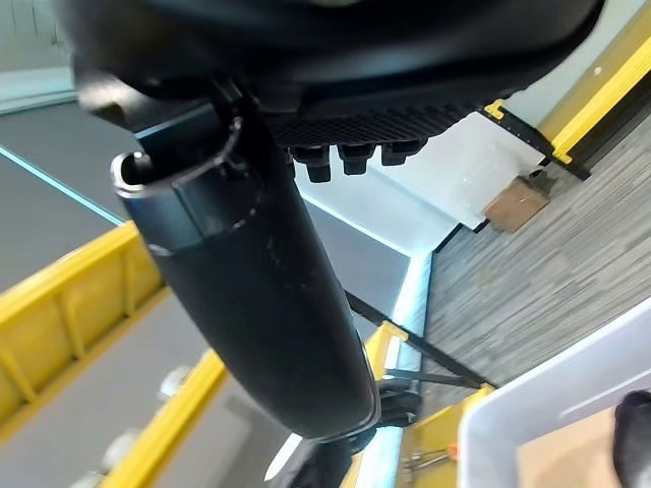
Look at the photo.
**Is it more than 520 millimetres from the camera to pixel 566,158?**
yes

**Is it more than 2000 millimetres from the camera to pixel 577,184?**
no

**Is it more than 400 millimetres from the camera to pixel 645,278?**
yes

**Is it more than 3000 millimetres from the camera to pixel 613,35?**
no

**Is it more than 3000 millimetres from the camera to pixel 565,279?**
no

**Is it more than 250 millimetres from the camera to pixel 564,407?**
yes

